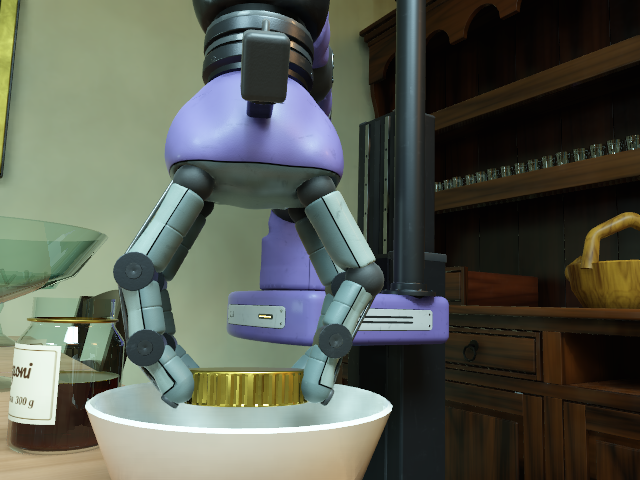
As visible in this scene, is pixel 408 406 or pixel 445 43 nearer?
pixel 408 406

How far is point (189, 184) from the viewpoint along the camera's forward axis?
253 millimetres

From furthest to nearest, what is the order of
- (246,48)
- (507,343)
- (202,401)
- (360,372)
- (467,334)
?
(467,334), (507,343), (360,372), (202,401), (246,48)

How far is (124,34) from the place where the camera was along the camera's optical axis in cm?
184.5

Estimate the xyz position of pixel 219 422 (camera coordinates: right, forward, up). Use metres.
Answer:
(-0.059, 0.319, -0.107)

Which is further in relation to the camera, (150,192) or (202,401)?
(150,192)

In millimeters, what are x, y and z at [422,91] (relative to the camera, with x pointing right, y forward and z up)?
(176, 938, 255)

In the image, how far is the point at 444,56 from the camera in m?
2.38

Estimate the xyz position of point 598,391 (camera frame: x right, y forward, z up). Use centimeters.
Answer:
(63.6, 124.7, -34.6)

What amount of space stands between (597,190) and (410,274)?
45.62 inches

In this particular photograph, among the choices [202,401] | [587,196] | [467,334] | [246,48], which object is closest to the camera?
[246,48]

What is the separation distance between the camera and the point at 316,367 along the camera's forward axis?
250 millimetres

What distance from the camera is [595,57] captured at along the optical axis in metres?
1.51

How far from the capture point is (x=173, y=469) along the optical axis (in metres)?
0.20

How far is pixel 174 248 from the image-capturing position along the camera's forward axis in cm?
25.2

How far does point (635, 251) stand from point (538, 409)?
623mm

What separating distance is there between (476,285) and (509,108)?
658 millimetres

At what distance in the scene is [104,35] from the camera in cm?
180.7

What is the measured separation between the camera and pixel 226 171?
257mm

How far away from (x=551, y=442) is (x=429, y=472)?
1.627ft

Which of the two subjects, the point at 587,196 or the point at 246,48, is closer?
the point at 246,48

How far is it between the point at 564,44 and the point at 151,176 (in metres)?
1.50

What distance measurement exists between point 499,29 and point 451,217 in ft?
2.50
